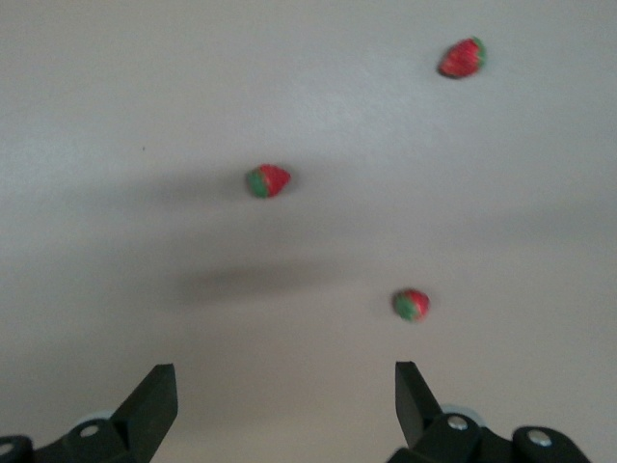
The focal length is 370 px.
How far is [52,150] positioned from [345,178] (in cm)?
29.1

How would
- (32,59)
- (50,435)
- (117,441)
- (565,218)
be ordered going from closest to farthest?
(117,441) → (32,59) → (565,218) → (50,435)

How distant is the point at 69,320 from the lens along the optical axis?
40.6 centimetres

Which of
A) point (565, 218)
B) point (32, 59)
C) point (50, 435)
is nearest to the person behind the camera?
point (32, 59)

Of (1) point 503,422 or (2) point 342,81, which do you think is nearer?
(2) point 342,81

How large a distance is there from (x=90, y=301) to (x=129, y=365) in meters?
0.084

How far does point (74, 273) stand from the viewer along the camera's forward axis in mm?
394

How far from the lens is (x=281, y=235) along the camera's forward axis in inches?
15.21

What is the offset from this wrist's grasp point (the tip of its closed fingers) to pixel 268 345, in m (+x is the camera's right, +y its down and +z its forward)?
(-0.036, 0.066, 0.251)

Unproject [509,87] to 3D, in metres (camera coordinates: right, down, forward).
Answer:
(0.190, -0.139, 0.354)

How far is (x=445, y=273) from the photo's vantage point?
0.396 metres

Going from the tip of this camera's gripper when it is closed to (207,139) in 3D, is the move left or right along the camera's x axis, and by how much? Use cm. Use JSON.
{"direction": "left", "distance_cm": 9.0}

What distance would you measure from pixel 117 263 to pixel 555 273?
0.468 metres

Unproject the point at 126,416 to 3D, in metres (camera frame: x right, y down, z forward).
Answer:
(-0.057, 0.056, 0.114)

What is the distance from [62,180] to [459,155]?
1.303 ft

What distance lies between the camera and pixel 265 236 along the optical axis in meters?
0.387

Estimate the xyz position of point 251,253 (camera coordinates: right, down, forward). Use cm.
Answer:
(-6.2, 2.1, 39.0)

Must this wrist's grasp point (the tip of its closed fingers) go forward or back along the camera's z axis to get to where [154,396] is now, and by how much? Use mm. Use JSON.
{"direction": "back", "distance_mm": 35}

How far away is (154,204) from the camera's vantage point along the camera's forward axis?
379 mm

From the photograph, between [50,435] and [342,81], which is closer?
[342,81]

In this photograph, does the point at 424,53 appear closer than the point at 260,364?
Yes

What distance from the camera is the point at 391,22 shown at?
1.121 feet

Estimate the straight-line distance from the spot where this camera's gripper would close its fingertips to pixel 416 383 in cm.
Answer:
6.0

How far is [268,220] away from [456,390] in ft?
0.954

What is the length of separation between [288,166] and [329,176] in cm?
4.1

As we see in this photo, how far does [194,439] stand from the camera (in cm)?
43.9

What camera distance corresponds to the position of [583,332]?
0.412 metres
